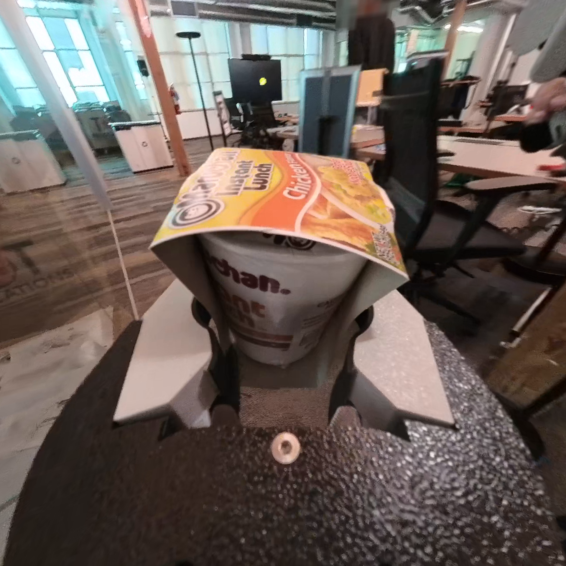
what is distance of point (533, 332) to the camera
[cm] Reply in plain English.
Answer:
About 83 cm from the camera.
Quick sanity check: point (317, 331) more than 7.9 cm out from the camera? Answer yes or no.
Answer:
Yes
Looking at this photo, would you say point (522, 205) is nearer to the camera than point (370, 327)? Answer yes or no.
Answer:
No
Depth of point (361, 410) from the viewer, in cm? Reply in plain English.
Answer:
Around 7 cm.
Give the depth of point (498, 350) relative to the camera. [cm] Reply in plain English.
Answer:
Depth: 116 cm.
what is distance of point (467, 78) to the camera
[cm] Reply in plain English.
Answer:
It's 369 cm away.
